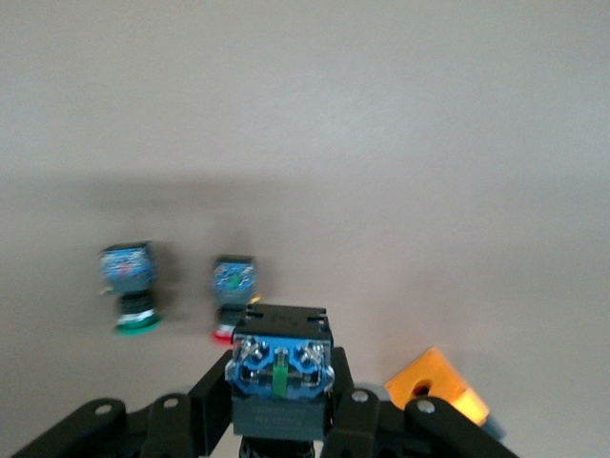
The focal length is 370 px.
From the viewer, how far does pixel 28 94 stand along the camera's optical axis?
304 mm

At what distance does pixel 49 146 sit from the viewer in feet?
1.030

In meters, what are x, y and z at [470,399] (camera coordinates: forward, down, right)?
(0.319, 0.147, 0.143)

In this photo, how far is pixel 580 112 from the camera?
353 mm

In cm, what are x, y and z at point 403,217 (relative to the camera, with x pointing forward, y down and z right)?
(35.9, -1.3, 9.4)

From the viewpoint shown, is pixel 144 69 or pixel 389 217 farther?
pixel 389 217

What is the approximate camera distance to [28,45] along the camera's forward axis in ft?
0.972

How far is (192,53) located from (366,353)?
1.082 feet

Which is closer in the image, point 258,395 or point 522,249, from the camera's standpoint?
point 258,395

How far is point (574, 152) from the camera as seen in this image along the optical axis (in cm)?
36.1

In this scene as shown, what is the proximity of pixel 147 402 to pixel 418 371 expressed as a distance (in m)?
0.280

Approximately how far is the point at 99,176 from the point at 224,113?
0.406 feet

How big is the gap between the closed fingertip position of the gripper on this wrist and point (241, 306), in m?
0.182

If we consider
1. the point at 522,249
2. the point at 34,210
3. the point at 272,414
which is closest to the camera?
the point at 272,414

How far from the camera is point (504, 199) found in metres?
0.365

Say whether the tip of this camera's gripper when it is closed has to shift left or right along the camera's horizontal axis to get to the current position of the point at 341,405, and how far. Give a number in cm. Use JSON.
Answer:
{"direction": "right", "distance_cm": 2.1}

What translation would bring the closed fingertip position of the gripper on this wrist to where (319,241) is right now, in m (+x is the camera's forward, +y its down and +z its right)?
(0.192, -0.049, 0.023)

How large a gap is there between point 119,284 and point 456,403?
12.25 inches

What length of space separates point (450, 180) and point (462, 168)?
0.016m

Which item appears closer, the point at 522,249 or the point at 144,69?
the point at 144,69

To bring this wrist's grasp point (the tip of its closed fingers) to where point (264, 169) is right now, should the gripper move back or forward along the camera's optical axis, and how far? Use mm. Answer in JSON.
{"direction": "forward", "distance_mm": 172}

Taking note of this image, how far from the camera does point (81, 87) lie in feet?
1.006

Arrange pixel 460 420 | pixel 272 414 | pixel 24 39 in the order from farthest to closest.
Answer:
1. pixel 24 39
2. pixel 272 414
3. pixel 460 420

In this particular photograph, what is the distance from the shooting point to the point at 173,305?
0.356 meters

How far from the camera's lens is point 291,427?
12.9 centimetres

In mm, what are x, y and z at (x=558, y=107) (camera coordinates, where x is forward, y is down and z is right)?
(349, -118, 240)

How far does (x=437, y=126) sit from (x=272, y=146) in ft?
0.509
